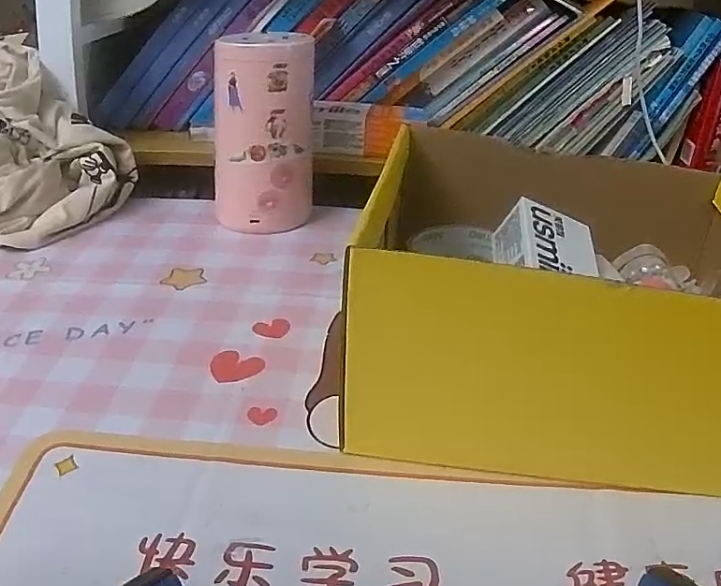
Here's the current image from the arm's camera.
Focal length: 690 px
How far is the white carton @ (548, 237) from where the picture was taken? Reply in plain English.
It's 41.6 centimeters away.
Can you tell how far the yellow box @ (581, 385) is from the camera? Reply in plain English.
I'd estimate 31.2 centimeters.
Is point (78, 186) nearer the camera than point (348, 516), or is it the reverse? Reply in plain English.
Point (348, 516) sits closer.
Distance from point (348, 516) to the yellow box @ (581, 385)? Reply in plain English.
About 12.6 centimeters, straight-line.
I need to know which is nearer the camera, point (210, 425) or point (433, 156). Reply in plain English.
Point (210, 425) is closer.
